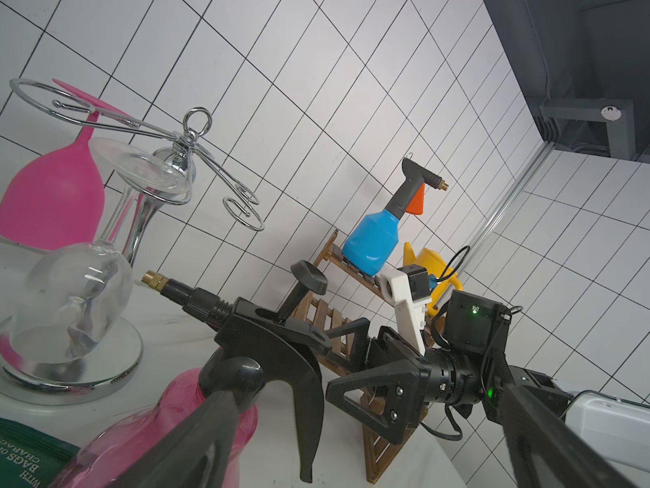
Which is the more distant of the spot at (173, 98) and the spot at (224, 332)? the spot at (173, 98)
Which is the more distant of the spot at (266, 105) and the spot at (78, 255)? the spot at (266, 105)
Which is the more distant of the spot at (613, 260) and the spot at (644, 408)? the spot at (613, 260)
